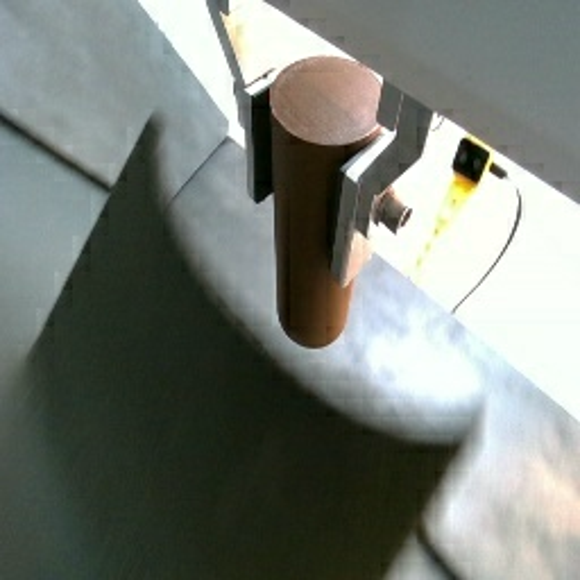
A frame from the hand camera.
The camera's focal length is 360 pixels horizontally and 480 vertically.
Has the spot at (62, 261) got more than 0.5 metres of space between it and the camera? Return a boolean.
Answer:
False
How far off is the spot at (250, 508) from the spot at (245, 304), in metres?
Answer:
~0.29 metres
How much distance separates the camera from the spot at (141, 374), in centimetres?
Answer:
~10 centimetres
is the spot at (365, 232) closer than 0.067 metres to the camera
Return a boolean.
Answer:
False
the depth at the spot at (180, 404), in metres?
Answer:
~0.10 metres
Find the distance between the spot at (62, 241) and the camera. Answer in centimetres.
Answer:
~21 centimetres
